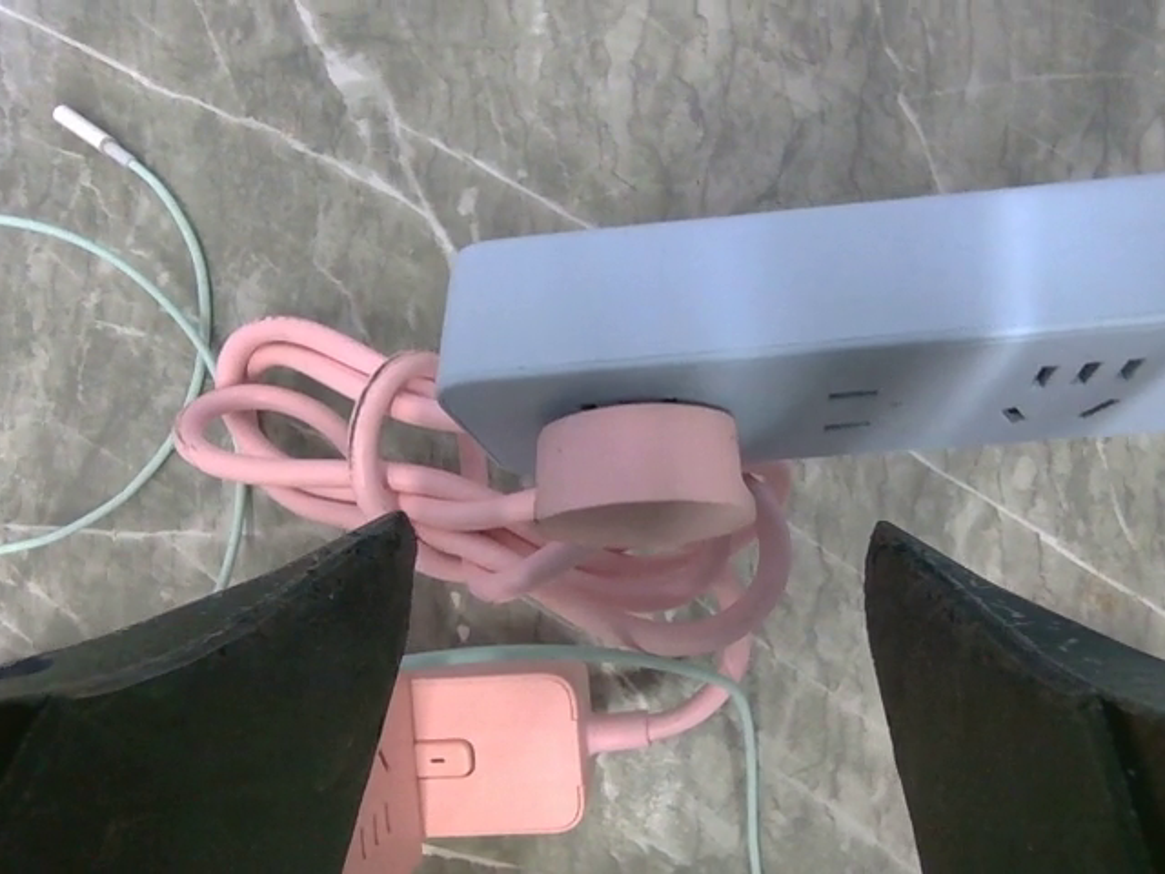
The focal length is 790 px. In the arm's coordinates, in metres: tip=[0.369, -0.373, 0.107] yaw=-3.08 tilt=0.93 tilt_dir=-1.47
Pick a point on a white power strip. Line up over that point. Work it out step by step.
White power strip: pixel (1100, 308)
Going straight down, the gripper lands at: (639, 533)
Gap right in the picture ≈ 0.066 m
Gap up in the picture ≈ 0.035 m
Picture right, in the arm's axes = (cos(yaw), sin(yaw)) = (cos(-3.08), sin(-3.08)) = (-0.998, -0.062)
Picture up, in the arm's axes = (-sin(yaw), cos(yaw)) = (0.062, -0.998)
Move = gap right · picture right + gap up · picture up = 0.066 · (-0.998, -0.062) + 0.035 · (0.062, -0.998) = (-0.064, -0.039) m
Target = tip + move = (0.369, -0.373) + (-0.064, -0.039) = (0.305, -0.412) m
Length of the move = √((-0.064)² + (-0.039)²) = 0.075 m
Lined up before the move (within 0.02 m)? 0.075 ≥ 0.02, so no
